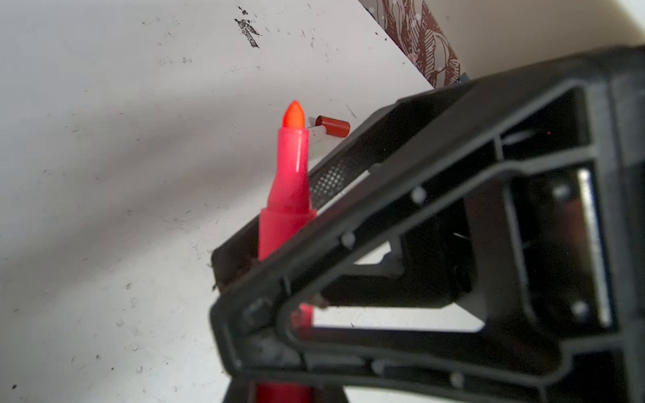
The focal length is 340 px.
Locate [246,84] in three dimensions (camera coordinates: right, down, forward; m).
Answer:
(-0.084, -0.121, 0.357)

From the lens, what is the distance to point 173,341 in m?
0.220

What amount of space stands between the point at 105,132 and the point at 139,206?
0.067 meters

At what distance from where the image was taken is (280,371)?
7.1cm

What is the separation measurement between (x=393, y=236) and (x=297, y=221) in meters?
0.024

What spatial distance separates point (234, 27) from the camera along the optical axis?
0.390m

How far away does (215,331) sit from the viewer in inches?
2.66

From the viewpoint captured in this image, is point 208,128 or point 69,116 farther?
point 208,128

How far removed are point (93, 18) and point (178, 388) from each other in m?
0.311

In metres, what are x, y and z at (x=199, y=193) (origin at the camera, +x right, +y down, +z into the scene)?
(-0.103, -0.007, 0.274)

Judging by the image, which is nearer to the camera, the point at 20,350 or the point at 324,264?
the point at 324,264

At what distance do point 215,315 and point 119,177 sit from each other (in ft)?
0.736

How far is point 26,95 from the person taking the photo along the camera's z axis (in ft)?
0.754

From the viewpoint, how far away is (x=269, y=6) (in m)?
0.447

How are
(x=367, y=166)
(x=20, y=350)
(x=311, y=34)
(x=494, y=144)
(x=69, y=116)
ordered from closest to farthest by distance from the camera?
1. (x=494, y=144)
2. (x=367, y=166)
3. (x=20, y=350)
4. (x=69, y=116)
5. (x=311, y=34)

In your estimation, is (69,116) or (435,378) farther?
(69,116)

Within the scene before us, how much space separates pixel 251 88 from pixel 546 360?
0.342 metres

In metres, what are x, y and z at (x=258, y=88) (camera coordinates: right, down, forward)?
(-0.072, -0.117, 0.364)

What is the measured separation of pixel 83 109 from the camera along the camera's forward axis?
250 mm

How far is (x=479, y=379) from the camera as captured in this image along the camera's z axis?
0.074m

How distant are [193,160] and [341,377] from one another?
0.250m

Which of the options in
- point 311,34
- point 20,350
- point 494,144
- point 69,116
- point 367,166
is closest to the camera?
point 494,144

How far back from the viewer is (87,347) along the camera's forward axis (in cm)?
19.3
